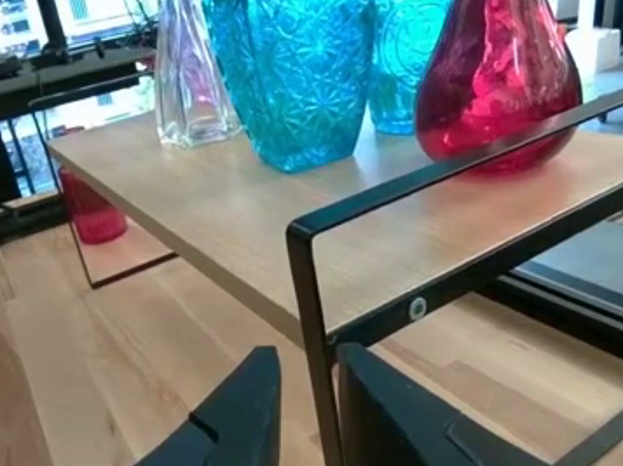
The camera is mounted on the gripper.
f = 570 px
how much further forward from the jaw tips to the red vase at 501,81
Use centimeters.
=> 14.4 cm.
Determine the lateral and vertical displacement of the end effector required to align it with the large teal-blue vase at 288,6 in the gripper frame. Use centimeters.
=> 0.4 cm right, 7.8 cm up.
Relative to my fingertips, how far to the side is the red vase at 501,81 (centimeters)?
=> 8.8 cm right.
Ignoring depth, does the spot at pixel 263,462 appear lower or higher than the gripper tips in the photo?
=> Lower.
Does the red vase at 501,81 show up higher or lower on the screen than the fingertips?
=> Higher.
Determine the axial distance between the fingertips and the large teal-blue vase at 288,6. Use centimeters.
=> 18.5 cm.
